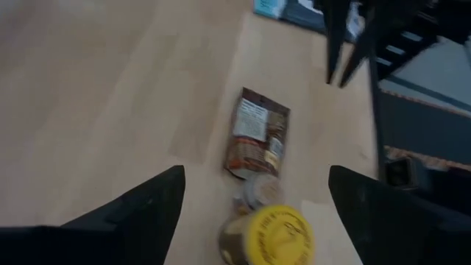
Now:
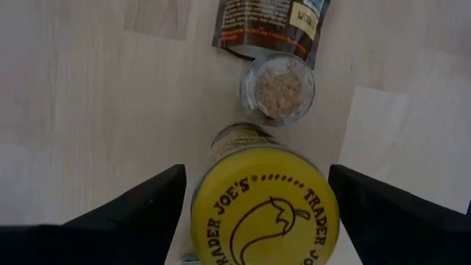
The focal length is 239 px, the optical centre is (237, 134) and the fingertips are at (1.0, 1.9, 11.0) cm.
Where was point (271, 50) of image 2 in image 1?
[256, 172]
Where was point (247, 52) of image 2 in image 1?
[242, 173]
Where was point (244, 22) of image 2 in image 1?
[241, 157]
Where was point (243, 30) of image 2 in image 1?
[240, 161]
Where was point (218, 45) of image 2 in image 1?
[225, 168]
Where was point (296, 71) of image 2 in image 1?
[274, 181]
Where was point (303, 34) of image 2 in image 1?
[272, 166]
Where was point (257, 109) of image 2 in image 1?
[256, 199]
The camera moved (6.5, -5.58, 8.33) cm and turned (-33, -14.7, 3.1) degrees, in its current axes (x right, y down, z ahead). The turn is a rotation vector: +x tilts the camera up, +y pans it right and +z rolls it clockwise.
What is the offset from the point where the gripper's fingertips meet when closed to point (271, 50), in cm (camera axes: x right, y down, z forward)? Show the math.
In image 1: (256, 172)
Lens distortion: small
With the camera's turn undone = (256, 172) rotated by (33, 14.7, -3.1) degrees = (325, 22)
Disparity in x = 325 - 271 = 54 px
Pixels from centre = 325 - 237 = 88 px
Depth = (focal length · move right - pixels from centre · move ahead) / disparity = (239 · 6.5 - 88 · 8.33) / 54 = (1553.5 - 733.04) / 54 = 820.46 / 54 = 15.2 cm
Right of the camera = (x - centre x) · depth / focal length = (271 - 237) · 15.2 / 239 = 2.2 cm
Down from the camera = (y - centre y) · depth / focal length = (50 - 134) · 15.2 / 239 = -5.3 cm
From the fingertips = (right, down, depth) - fingertips = (2.2, -5.3, 15.2) - (1.0, 1.9, 11.0) = (1.2, -7.2, 4.2) cm
Would closing now pinch that exact spot? no
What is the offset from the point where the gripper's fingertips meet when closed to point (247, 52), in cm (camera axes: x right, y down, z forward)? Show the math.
In image 1: (242, 173)
Lens distortion: small
With the camera's turn undone = (242, 173) rotated by (33, 14.7, -3.1) degrees = (308, 24)
Disparity in x = 308 - 247 = 61 px
Pixels from centre = 308 - 237 = 71 px
Depth = (focal length · move right - pixels from centre · move ahead) / disparity = (239 · 6.5 - 71 · 8.33) / 61 = (1553.5 - 591.43) / 61 = 962.07 / 61 = 15.8 cm
Right of the camera = (x - centre x) · depth / focal length = (247 - 237) · 15.8 / 239 = 0.7 cm
Down from the camera = (y - centre y) · depth / focal length = (52 - 134) · 15.8 / 239 = -5.4 cm
From the fingertips = (right, down, depth) - fingertips = (0.7, -5.4, 15.8) - (1.0, 1.9, 11.0) = (-0.3, -7.3, 4.8) cm
Would closing now pinch that exact spot? no
